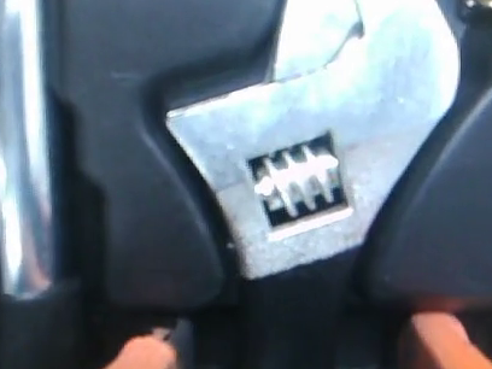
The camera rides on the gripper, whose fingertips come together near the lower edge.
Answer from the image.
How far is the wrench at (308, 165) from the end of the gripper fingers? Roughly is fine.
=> 0.04 m
